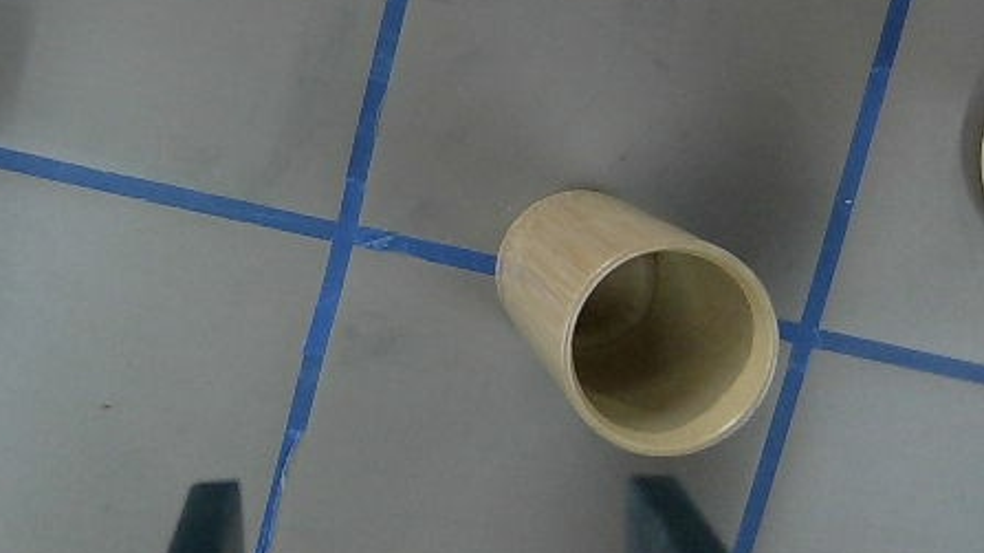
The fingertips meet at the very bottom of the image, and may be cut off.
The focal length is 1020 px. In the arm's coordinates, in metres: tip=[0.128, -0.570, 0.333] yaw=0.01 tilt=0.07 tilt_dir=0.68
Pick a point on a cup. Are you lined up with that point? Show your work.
Cup: pixel (648, 324)
Spot straight below the gripper: (350, 244)
Offset right in the image ~ 0.138 m
Offset up in the image ~ -0.038 m
Image right, in the arm's axes = (cos(yaw), sin(yaw)) = (cos(0.01), sin(0.01)) = (1.000, 0.010)
Image up, in the arm's axes = (-sin(yaw), cos(yaw)) = (-0.010, 1.000)
Move = offset right * image right + offset up * image up = 0.138 * (1.000, 0.010) + (-0.038) * (-0.010, 1.000) = (0.138, -0.037) m
Target = tip + move = (0.128, -0.570) + (0.138, -0.037) = (0.266, -0.607) m
Distance to move = sqrt(0.138**2 + (-0.037)**2) = 0.143 m
Lined up (within 0.02 m)? 0.143 >= 0.02, so no
